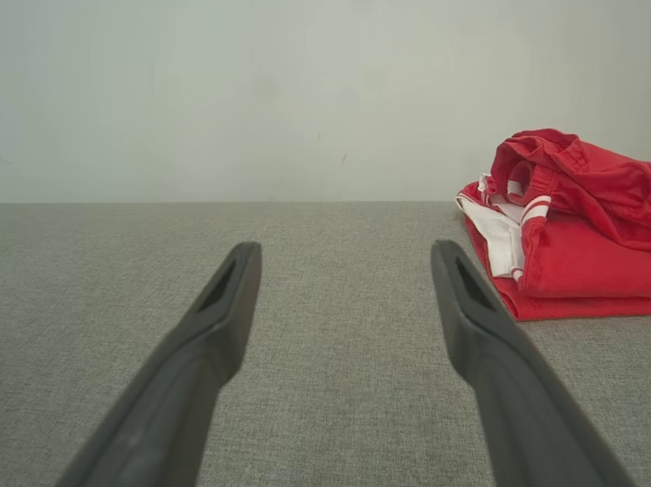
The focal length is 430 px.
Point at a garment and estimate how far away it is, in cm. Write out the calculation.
Position in the image: (613, 236)
Endpoints: (623, 155), (626, 315)
Apparent span = √((626 - 623)² + (315 - 155)²) = 160 px
True span ≈ 9.6 cm
Depth = focal length × true span / apparent span = 430 × 9.6 / 160 = 25.8 cm
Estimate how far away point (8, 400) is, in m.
0.183
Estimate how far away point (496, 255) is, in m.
0.264
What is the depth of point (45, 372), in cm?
19.6
